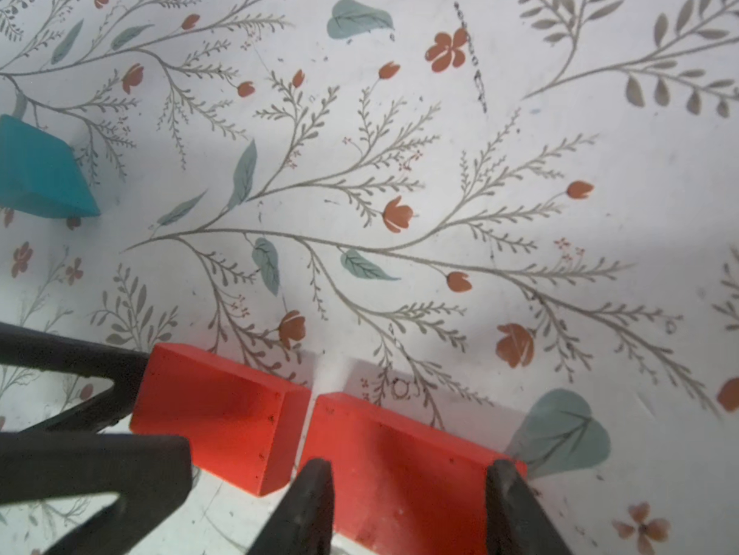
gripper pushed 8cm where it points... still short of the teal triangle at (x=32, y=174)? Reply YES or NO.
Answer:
YES
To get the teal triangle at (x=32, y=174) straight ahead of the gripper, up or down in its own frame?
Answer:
up
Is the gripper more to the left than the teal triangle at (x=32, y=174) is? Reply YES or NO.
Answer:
NO
